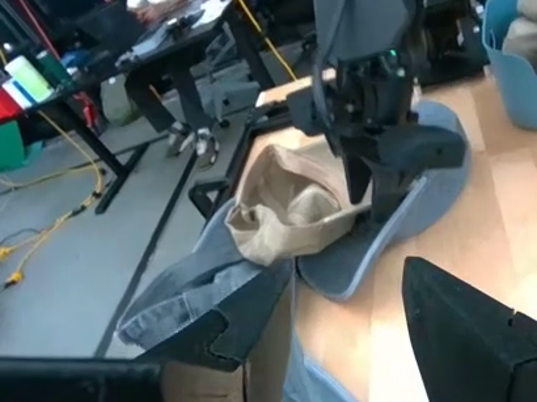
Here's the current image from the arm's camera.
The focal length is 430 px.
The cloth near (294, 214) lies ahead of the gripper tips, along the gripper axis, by 37.7 cm.
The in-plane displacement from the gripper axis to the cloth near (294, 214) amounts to 2.8 cm to the left and 12.7 cm down.
